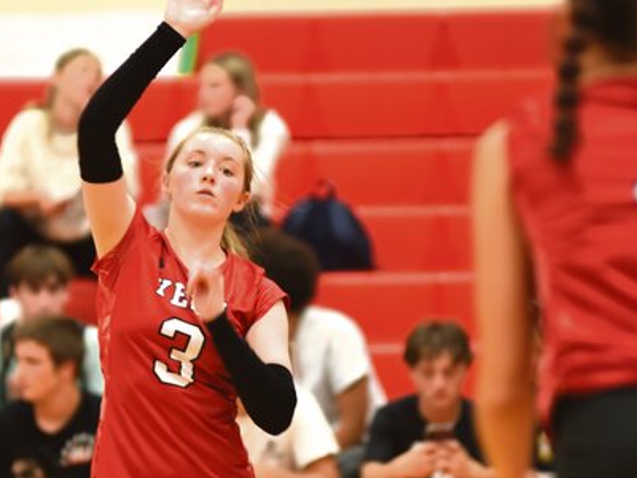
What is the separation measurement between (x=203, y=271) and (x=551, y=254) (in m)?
2.08

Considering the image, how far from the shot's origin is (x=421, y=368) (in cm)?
1235

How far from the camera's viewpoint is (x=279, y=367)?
25.6ft

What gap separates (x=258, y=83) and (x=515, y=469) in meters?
11.0

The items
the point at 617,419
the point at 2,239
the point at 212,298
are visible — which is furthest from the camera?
the point at 2,239

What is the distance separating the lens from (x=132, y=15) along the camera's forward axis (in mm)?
18145

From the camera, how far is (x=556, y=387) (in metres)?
5.21

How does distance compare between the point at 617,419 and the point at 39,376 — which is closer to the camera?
the point at 617,419

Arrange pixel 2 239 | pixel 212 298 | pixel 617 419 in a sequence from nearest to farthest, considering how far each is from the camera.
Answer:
1. pixel 617 419
2. pixel 212 298
3. pixel 2 239

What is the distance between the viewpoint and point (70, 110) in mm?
14733

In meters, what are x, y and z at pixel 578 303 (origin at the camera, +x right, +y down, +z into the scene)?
(0.34, 0.08, 5.19)

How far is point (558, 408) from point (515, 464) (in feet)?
0.60

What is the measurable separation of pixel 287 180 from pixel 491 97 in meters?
1.49

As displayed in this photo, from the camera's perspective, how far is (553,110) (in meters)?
5.24

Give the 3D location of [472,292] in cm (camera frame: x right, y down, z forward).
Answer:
(58, 20, 1491)

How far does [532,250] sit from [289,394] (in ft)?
7.82

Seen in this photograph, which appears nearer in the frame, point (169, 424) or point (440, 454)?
point (169, 424)

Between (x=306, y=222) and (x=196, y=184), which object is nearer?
(x=196, y=184)

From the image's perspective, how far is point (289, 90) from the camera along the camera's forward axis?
1718 centimetres

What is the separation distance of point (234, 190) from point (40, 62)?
10.0 meters

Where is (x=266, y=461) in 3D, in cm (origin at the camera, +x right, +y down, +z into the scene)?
(-16, 68, 1213)

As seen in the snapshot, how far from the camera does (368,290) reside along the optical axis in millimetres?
14853

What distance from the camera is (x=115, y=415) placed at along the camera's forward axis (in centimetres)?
798
